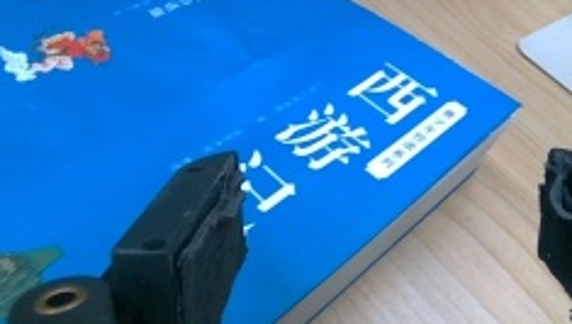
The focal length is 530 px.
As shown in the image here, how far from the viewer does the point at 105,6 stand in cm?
21.0

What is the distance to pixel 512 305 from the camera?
0.183 meters

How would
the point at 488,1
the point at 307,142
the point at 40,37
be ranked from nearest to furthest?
the point at 307,142, the point at 40,37, the point at 488,1

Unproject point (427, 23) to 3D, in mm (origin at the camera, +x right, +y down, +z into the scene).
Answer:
(78, -76, 282)

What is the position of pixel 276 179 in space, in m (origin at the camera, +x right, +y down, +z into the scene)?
(-0.002, 0.005, 0.165)

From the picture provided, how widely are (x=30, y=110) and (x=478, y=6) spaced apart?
24.1cm

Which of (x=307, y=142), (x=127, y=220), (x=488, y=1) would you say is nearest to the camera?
(x=127, y=220)

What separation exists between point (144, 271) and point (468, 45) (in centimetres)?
24.8

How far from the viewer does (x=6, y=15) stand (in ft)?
0.659

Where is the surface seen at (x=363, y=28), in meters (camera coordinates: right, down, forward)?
(0.032, -0.054, 0.212)

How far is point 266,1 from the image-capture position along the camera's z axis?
221mm

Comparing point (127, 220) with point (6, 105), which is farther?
point (6, 105)

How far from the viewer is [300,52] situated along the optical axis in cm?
20.1

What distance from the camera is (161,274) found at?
2.66 inches

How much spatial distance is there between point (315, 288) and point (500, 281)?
0.278 ft

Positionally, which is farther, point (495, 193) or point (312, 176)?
point (495, 193)

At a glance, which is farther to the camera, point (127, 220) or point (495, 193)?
point (495, 193)

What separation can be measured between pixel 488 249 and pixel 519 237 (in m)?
0.016

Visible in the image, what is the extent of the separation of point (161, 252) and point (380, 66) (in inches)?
5.75

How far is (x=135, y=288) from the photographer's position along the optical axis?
2.71 inches

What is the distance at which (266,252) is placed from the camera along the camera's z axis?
14.9 centimetres

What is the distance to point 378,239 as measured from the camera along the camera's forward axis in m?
0.160

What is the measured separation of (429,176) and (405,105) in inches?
1.23
